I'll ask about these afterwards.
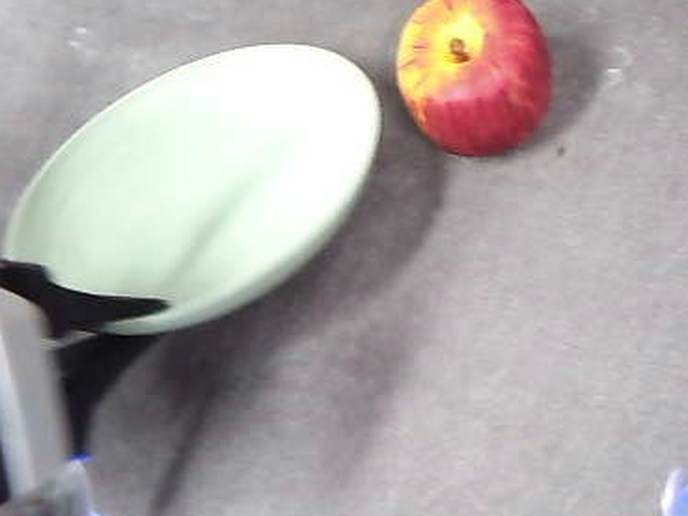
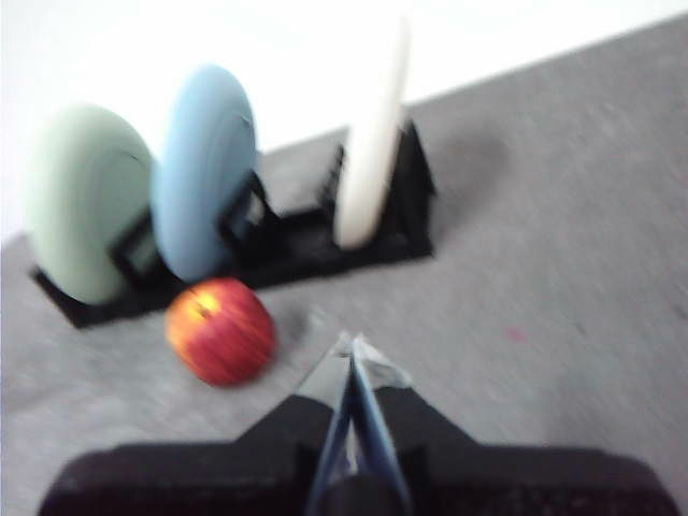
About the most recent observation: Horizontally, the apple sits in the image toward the left.
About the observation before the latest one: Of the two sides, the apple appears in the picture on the right.
